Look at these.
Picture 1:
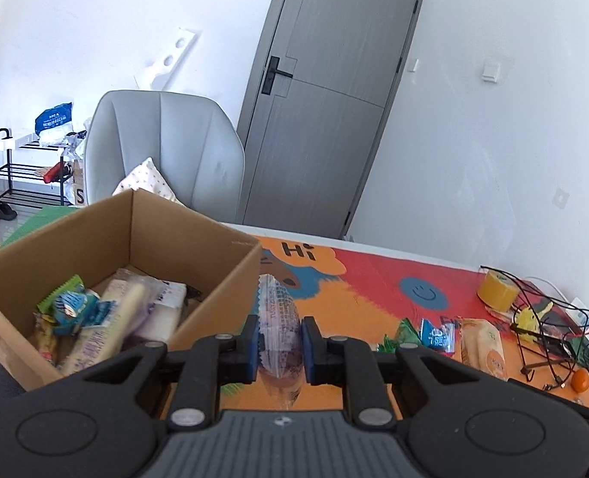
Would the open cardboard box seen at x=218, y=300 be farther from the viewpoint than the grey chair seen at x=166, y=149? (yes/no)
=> no
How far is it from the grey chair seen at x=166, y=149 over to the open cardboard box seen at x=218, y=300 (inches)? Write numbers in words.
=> twenty-nine inches
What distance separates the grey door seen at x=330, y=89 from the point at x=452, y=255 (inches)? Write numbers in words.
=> forty-five inches
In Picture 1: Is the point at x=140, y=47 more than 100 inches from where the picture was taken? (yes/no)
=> no
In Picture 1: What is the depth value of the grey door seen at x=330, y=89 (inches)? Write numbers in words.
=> sixty-seven inches
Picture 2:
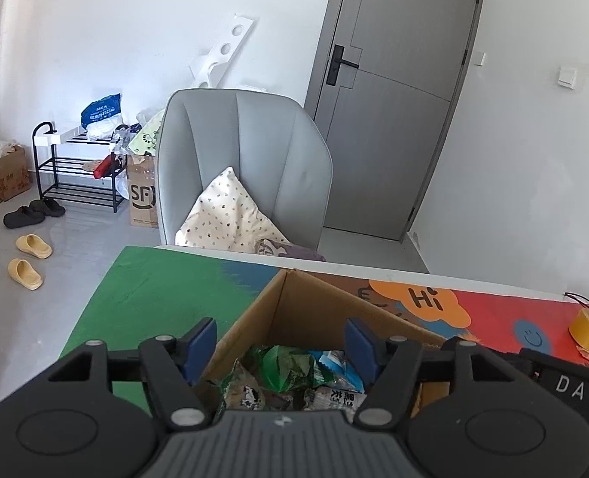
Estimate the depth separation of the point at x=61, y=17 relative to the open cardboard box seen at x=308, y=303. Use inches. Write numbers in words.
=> thirty-six inches
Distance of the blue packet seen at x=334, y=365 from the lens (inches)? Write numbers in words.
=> nine inches
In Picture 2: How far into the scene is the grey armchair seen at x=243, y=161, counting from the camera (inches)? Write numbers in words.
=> thirty inches
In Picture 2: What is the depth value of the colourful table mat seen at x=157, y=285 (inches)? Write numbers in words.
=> thirteen inches
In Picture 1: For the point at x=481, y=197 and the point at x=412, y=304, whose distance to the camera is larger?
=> the point at x=481, y=197
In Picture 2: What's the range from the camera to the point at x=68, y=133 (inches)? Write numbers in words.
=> fifty-five inches
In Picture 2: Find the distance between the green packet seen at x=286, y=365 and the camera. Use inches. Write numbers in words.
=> eight inches
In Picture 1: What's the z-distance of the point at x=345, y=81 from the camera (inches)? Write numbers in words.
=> sixty-six inches
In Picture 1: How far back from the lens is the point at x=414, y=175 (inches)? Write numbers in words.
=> fifty-nine inches
